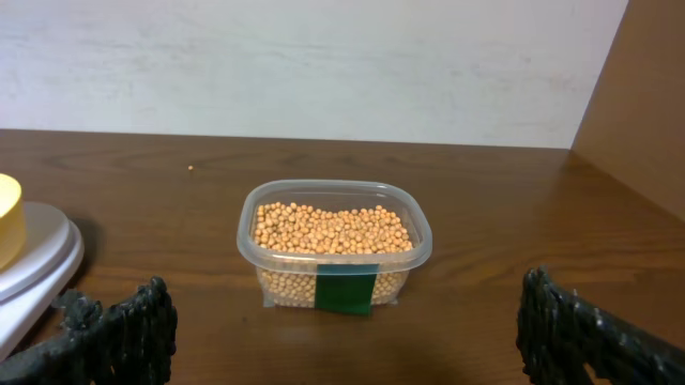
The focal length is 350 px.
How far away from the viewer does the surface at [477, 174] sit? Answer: 54.2 cm.
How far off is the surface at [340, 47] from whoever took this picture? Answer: 54.4 cm.
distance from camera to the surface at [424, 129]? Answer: 63.0 cm.
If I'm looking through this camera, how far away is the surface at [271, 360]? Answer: 25.5 cm.
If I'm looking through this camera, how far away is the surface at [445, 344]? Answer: 27.8 cm.
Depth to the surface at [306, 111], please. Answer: 59.0 cm.
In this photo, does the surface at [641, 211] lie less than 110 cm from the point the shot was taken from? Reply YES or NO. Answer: YES.
